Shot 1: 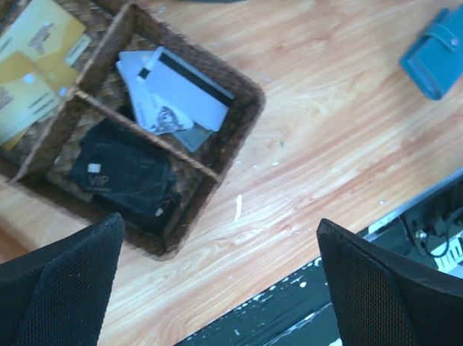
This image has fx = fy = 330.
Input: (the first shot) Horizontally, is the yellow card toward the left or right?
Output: left
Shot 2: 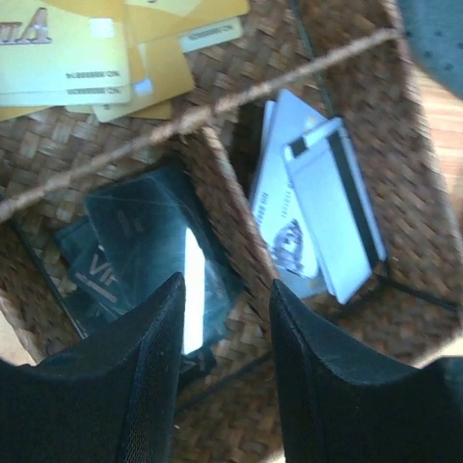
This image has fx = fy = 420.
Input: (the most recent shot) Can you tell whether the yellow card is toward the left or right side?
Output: left
